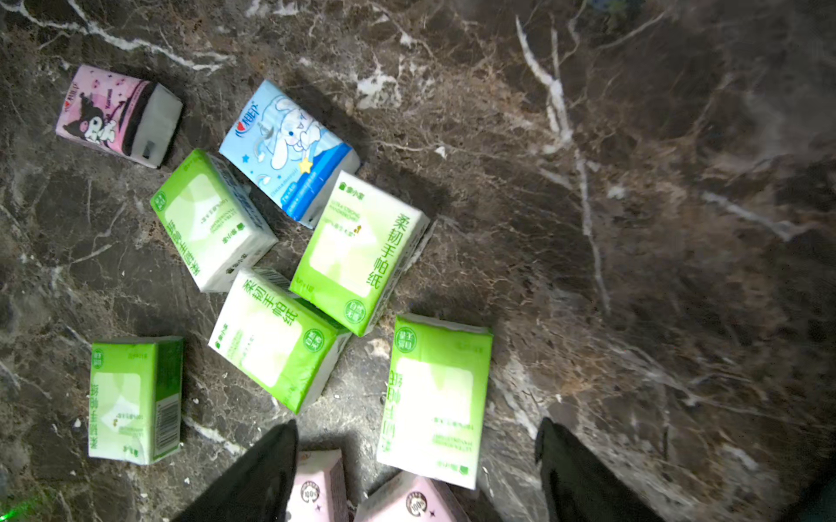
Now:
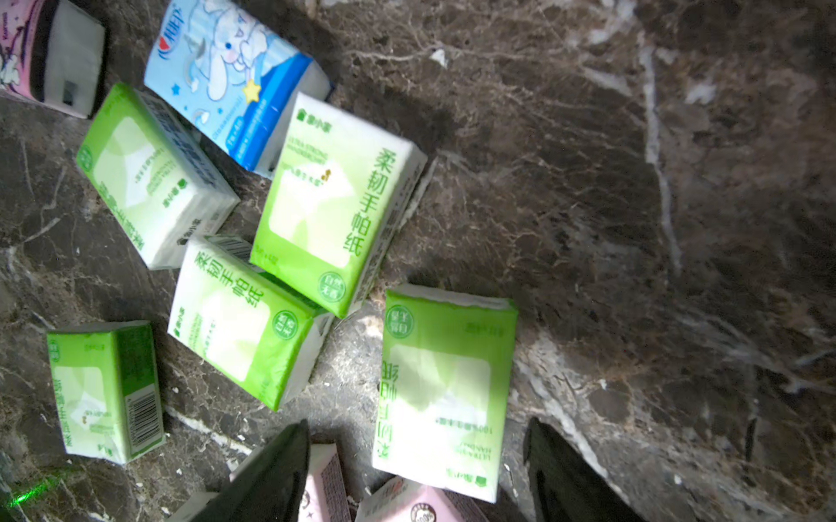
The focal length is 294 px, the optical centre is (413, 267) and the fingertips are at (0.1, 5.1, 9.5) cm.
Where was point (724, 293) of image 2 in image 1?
[640, 330]
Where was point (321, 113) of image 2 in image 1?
[357, 186]
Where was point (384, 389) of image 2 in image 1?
[390, 394]
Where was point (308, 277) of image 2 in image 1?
[336, 303]
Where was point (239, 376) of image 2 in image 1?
[269, 382]
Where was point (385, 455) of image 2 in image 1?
[387, 450]
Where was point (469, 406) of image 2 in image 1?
[456, 407]
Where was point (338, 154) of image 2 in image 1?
[368, 215]
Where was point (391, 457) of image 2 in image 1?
[392, 451]
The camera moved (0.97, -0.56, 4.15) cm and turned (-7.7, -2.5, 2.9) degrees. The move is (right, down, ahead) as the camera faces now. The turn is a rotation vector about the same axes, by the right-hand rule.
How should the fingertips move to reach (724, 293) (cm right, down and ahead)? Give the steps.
Match in image 1: (640, 330)
Lens distortion: small
Corrected for the turn = (640, 330) rotated by (7.7, 2.5, -2.9) degrees = (659, 279)
Parallax in x = 659 - 724 = -65 px
Pixels from centre = 659 - 413 = 246 px
Depth = (focal length × move right - pixels from centre × move ahead) / parallax = (294 × 0.97 - 246 × 4.15) / (-65) = (285.18 - 1020.9) / (-65) = -735.72 / (-65) = 11.3 cm
Right of the camera = (x - centre x) × depth / focal length = (724 - 413) × 11.3 / 294 = 12.0 cm
Down from the camera = (y - centre y) × depth / focal length = (293 - 267) × 11.3 / 294 = 1.0 cm
From the fingertips = (right, down, depth) - fingertips = (12.0, 1.0, 11.3) - (0.1, 5.1, 9.5) = (11.9, -4.1, 1.8) cm
Is that point where the fingertips would close? no
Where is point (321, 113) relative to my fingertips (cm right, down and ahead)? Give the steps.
Match in image 1: (357, 186)
Lens distortion: small
Corrected for the turn = (357, 186) rotated by (7.7, 2.5, -2.9) degrees = (363, 145)
Parallax in x = 363 - 321 = 42 px
Pixels from centre = 363 - 413 = -50 px
Depth = (focal length × move right - pixels from centre × move ahead) / parallax = (294 × 0.97 - (-50) × 4.15) / 42 = (285.18 - (-207.5)) / 42 = 492.68 / 42 = 11.7 cm
Right of the camera ≈ -3.7 cm
Down from the camera ≈ -5.7 cm
From the fingertips = (right, down, depth) - fingertips = (-3.7, -5.7, 11.7) - (0.1, 5.1, 9.5) = (-3.8, -10.8, 2.2) cm
Is that point where the fingertips would close? no
